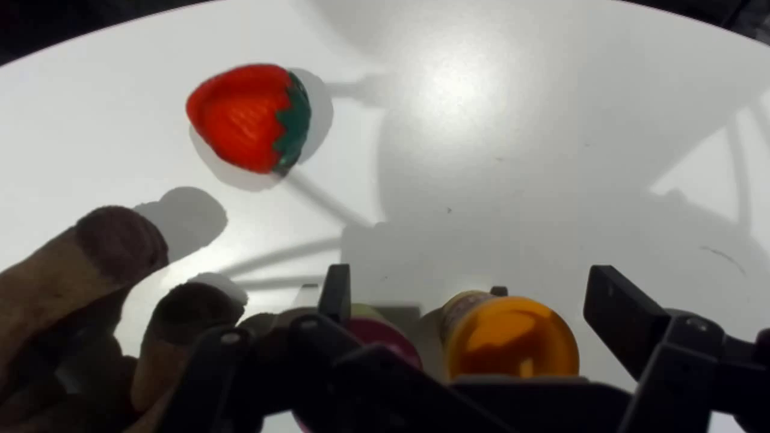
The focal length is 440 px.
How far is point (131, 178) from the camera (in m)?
0.205
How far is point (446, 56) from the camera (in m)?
0.213
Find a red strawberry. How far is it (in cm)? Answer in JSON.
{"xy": [246, 117], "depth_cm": 17.4}
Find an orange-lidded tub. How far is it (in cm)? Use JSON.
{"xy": [512, 339], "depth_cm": 16.4}
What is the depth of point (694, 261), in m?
0.233
